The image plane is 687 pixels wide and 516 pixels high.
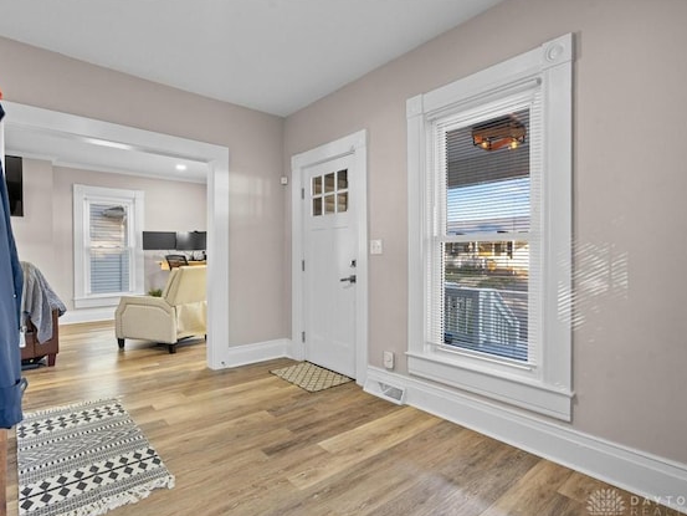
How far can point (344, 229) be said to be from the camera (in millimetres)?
3411

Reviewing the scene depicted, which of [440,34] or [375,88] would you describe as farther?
[375,88]

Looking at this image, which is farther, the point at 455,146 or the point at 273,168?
the point at 273,168

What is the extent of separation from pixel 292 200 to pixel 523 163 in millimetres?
2293

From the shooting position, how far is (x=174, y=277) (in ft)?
13.6

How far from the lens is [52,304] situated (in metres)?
3.54

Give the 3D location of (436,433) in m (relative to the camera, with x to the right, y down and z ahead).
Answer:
(0.56, 1.07, 2.33)

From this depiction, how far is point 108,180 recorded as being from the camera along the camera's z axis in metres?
6.14

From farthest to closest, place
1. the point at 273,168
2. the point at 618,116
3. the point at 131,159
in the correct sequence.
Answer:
the point at 131,159, the point at 273,168, the point at 618,116

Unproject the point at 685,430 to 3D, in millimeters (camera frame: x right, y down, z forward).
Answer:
(1459, 740, 1686)

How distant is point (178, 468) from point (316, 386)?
1367mm

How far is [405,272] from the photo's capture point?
2825 millimetres

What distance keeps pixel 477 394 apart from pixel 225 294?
238 cm

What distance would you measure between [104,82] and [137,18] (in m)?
0.84

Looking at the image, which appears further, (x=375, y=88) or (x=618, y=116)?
(x=375, y=88)

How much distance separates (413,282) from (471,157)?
3.06ft

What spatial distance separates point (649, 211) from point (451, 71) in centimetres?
144

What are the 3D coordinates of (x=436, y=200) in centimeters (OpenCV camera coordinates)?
(65, -40, 269)

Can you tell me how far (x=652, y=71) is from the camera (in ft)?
5.79

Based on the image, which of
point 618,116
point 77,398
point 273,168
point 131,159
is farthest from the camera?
point 131,159

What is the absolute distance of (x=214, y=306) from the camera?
357cm

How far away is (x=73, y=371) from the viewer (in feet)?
11.3

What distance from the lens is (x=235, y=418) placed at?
2499 mm
